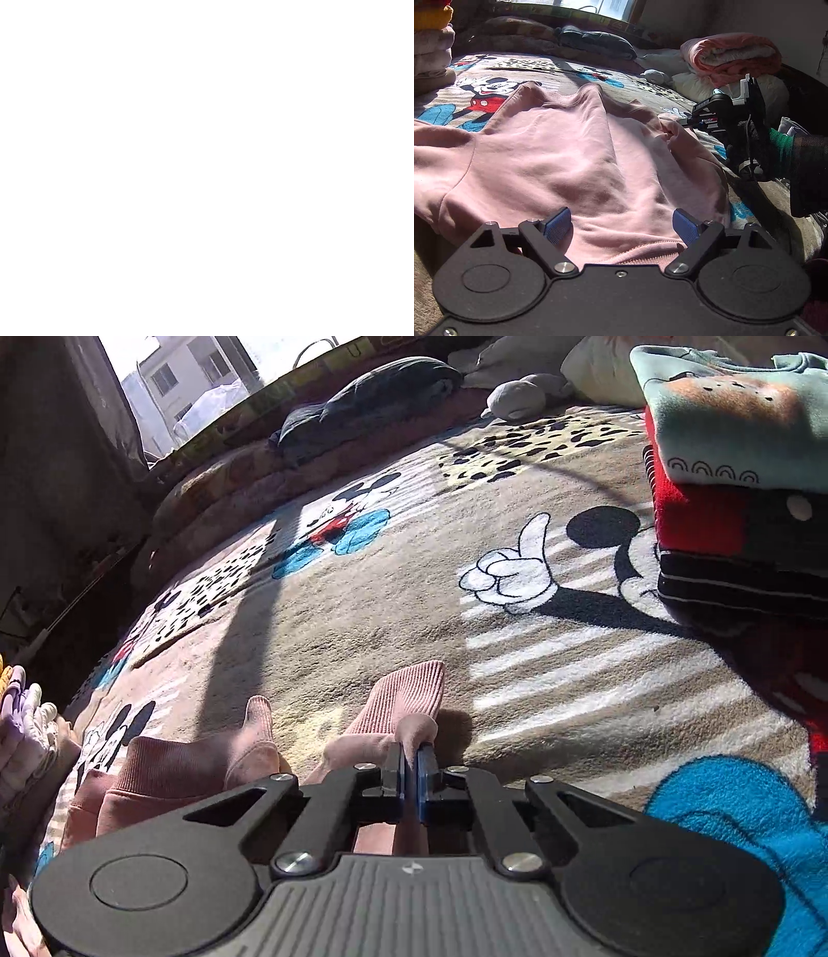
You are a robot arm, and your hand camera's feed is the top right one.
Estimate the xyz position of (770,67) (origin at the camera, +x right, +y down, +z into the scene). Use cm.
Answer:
(82.3, -55.8, 73.2)

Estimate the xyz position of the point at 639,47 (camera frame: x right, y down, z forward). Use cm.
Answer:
(15.0, -109.5, 152.7)

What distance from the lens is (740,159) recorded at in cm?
27.6

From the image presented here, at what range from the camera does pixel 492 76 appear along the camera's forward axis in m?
0.402

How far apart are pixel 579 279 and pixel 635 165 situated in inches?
7.49

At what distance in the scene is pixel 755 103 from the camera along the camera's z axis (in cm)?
25.2

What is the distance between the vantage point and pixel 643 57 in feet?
4.055

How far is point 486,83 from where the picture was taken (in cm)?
34.7

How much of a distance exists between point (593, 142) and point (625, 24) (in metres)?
1.694

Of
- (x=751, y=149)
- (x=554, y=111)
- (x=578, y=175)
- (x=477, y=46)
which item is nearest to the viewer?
(x=578, y=175)

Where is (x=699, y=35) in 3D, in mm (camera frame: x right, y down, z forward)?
(810, -1395, 1577)

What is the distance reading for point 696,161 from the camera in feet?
0.822

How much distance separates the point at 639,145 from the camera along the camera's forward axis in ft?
0.914

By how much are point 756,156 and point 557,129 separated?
0.297 metres

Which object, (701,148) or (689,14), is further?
(689,14)

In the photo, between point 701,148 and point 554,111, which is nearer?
point 701,148

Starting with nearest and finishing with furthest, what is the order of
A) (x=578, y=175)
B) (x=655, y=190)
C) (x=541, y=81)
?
1. (x=578, y=175)
2. (x=655, y=190)
3. (x=541, y=81)

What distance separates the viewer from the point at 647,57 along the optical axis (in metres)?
1.224

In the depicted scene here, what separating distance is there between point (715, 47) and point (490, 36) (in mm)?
1392

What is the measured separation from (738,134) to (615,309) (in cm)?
31.4

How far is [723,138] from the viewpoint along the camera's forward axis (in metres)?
0.310

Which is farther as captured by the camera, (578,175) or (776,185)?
(776,185)

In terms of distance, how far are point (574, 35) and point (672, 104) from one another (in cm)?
86.7
